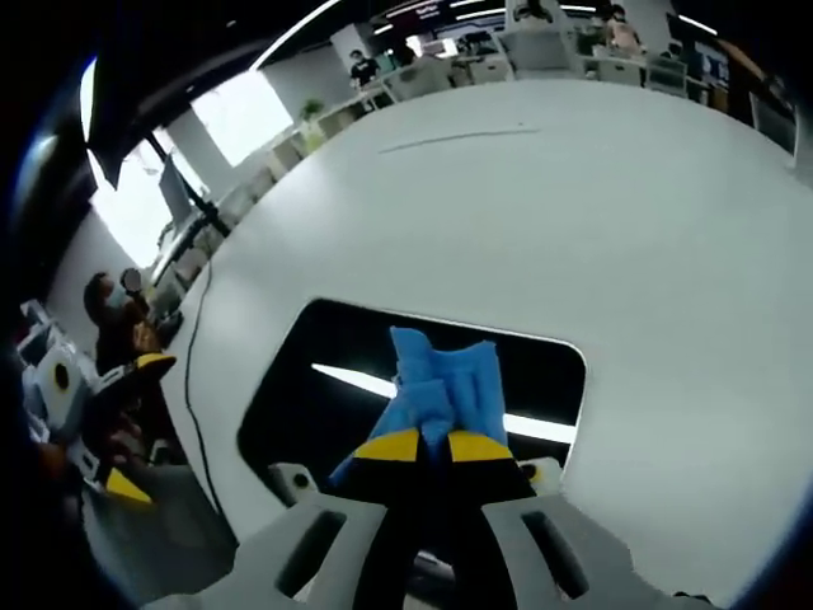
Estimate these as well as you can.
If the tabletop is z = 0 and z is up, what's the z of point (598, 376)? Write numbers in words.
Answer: Zero centimetres.
